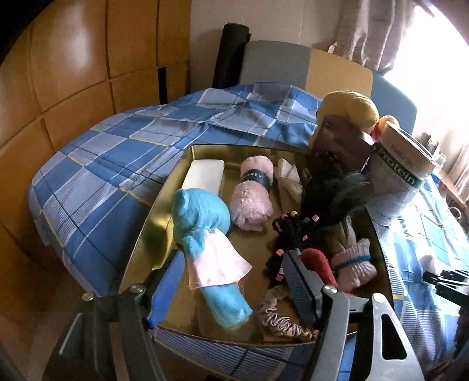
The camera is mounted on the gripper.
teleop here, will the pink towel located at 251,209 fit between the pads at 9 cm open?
yes
